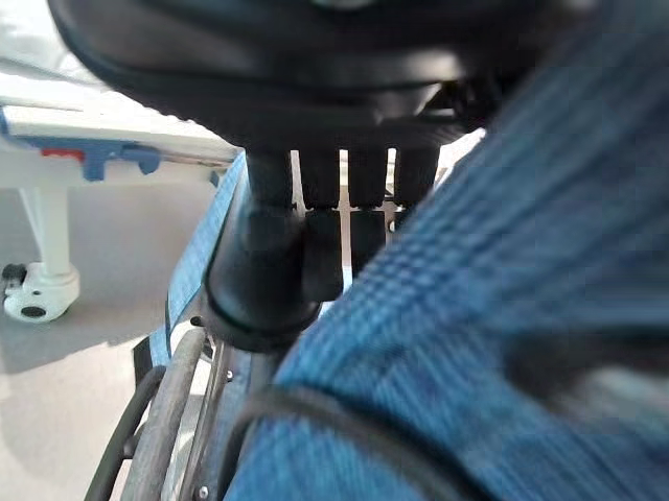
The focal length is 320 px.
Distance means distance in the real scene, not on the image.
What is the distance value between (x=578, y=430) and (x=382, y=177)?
88mm

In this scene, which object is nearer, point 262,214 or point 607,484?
point 607,484

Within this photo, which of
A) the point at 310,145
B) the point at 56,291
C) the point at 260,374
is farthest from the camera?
the point at 56,291

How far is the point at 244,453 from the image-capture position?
93mm

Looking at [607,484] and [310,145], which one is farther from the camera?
[310,145]

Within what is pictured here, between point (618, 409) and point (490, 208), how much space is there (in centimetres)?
4.1

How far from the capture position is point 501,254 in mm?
62

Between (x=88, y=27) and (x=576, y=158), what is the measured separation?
8.1cm

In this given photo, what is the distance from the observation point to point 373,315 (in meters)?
0.075

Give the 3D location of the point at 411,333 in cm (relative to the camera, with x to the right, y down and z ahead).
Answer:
(1.4, 1.6, 7.0)

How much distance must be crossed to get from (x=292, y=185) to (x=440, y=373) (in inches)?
2.74

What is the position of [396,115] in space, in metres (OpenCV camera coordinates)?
(0.010, -0.030, 0.064)

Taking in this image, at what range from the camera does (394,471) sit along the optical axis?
6.5cm

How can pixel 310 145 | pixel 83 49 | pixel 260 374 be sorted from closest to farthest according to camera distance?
pixel 83 49 < pixel 310 145 < pixel 260 374

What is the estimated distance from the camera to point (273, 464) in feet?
0.276

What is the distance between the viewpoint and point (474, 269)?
65 millimetres

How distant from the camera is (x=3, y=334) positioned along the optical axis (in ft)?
1.762

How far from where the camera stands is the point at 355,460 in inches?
2.79

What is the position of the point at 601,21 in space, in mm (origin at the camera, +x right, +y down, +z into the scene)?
(43, -41, 53)

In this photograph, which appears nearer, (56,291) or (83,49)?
(83,49)

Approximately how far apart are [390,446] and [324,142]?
2.71 inches

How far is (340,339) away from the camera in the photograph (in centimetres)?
7.8
